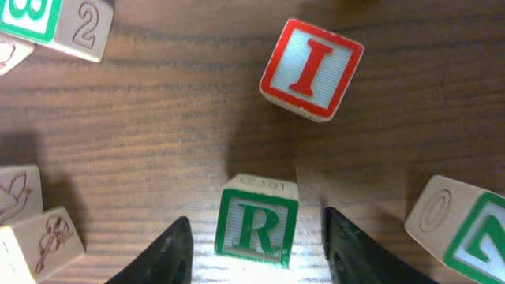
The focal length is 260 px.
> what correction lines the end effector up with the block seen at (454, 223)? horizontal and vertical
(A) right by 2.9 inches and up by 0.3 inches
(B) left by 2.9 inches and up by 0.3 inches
(A) right by 2.9 inches and up by 0.3 inches
